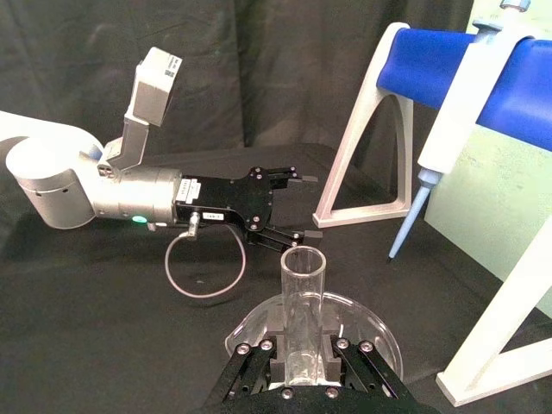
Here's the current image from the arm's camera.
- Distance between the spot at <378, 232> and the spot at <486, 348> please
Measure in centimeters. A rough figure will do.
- 26 centimeters.
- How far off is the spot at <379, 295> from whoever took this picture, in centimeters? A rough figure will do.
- 40 centimeters.
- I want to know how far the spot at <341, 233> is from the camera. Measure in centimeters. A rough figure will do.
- 51 centimeters.
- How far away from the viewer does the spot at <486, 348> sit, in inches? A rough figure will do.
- 10 inches.
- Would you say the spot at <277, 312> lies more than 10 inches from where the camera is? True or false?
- False.
